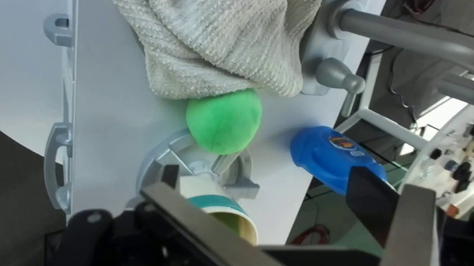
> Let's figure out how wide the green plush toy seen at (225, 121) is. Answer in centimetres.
6.3 centimetres
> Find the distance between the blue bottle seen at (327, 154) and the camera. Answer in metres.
0.330 metres
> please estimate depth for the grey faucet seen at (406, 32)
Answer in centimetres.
24.2 centimetres
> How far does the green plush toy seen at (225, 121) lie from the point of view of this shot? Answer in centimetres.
25.6 centimetres
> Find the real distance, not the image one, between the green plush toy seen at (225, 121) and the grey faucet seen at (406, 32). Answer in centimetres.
15.5 centimetres
